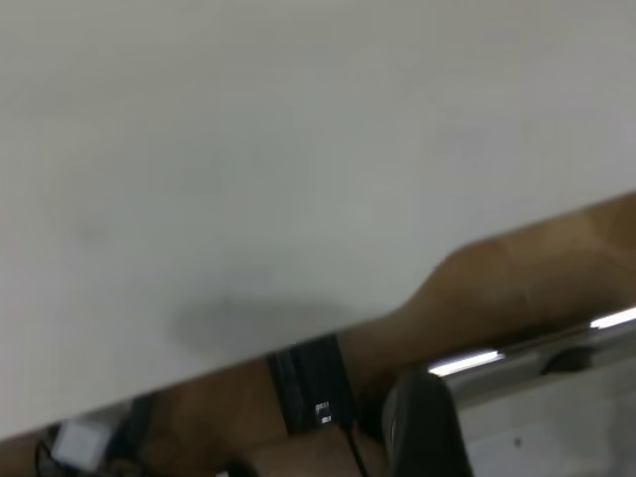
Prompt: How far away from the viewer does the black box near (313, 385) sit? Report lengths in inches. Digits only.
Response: 50.3

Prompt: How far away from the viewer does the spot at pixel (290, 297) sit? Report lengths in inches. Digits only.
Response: 16.6

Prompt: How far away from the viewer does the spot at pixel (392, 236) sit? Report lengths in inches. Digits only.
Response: 16.7

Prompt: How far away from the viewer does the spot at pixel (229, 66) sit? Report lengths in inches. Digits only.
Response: 16.8

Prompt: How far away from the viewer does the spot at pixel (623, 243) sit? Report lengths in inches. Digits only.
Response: 56.1

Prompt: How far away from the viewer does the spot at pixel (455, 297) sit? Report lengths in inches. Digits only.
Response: 54.8

